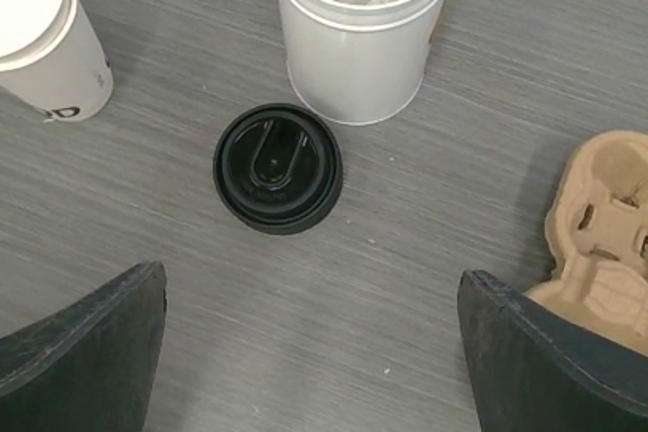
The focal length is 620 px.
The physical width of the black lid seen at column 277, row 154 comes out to 8.7cm.
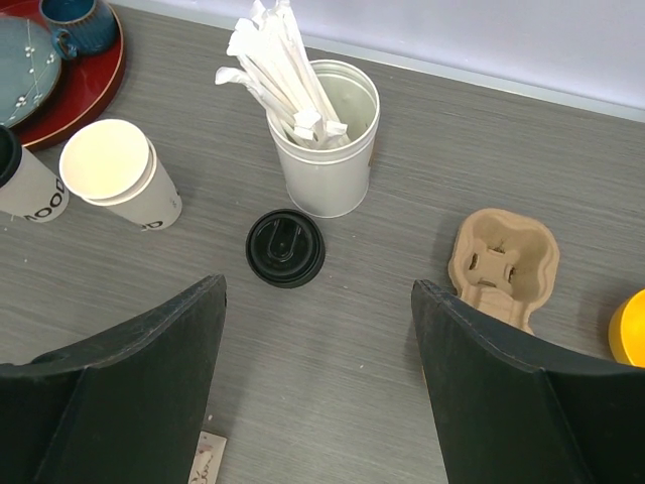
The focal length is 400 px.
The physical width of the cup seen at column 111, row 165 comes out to 8.2cm.
